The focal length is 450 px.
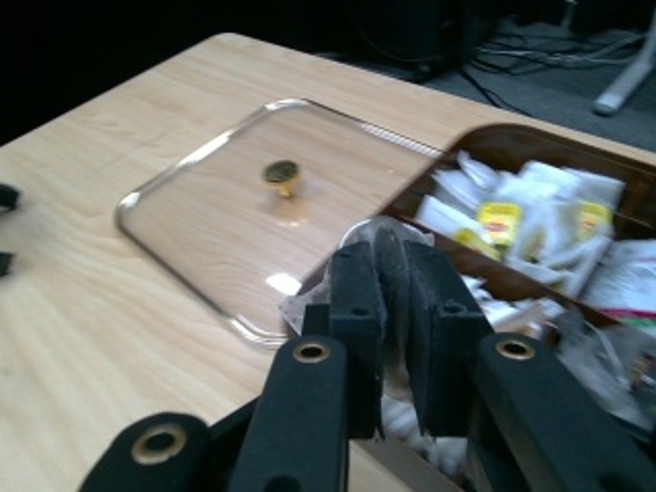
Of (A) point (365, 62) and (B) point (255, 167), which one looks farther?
(A) point (365, 62)

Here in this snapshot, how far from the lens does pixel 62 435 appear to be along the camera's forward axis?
28.9 cm

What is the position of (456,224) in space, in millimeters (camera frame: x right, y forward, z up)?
(88, 302, 15)

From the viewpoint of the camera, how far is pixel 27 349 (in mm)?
338

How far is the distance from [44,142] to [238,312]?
37.7 cm

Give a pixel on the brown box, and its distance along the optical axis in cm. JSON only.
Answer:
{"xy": [572, 144], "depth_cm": 32.0}

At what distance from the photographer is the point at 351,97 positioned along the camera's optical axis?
1.696 feet

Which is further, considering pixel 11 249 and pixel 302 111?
pixel 302 111

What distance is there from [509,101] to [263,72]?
1.233m

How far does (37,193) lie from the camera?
0.471m

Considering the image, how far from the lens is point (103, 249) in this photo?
401 millimetres

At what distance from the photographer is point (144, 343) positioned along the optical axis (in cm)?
32.7

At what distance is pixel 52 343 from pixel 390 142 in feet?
1.112

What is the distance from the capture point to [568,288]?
0.855 ft

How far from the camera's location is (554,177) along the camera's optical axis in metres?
0.314

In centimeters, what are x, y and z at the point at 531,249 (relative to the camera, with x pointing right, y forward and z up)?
(13.0, 27.7, -0.2)

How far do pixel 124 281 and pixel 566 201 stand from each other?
34.1cm

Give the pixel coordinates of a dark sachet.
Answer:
[396, 255]

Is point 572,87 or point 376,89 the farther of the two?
point 572,87
